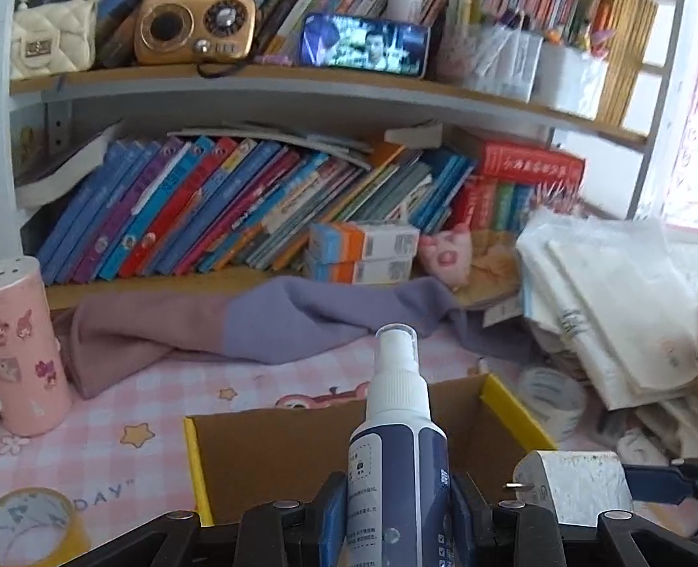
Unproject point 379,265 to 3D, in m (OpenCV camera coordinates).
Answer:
(0.043, -0.025, 0.681)

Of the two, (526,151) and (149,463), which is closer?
(149,463)

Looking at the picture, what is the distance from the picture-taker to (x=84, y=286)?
0.613m

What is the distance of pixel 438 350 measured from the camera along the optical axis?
626 mm

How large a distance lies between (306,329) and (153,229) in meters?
0.256

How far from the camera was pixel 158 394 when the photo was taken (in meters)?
0.489

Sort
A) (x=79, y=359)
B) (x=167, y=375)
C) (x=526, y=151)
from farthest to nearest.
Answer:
(x=526, y=151) > (x=167, y=375) > (x=79, y=359)

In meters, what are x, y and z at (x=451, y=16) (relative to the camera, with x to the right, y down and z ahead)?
(0.125, -0.366, 0.579)

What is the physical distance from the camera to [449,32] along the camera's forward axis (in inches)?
23.15

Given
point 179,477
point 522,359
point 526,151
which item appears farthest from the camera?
point 526,151

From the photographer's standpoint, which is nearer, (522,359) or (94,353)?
(94,353)

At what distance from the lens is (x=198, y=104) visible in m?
0.713

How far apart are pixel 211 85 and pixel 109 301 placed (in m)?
0.305

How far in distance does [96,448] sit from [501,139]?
73.4 centimetres

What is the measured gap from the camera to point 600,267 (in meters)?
0.611

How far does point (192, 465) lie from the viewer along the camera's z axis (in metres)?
0.260

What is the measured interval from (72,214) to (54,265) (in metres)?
0.077

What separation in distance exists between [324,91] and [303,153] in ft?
0.316

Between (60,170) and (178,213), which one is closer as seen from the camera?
(60,170)

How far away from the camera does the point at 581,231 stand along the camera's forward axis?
2.166 ft

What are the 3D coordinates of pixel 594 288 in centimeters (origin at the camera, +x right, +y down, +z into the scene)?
(31.2, -0.2, 57.0)

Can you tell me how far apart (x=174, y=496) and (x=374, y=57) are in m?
0.522

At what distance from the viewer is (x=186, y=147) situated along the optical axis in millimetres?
596
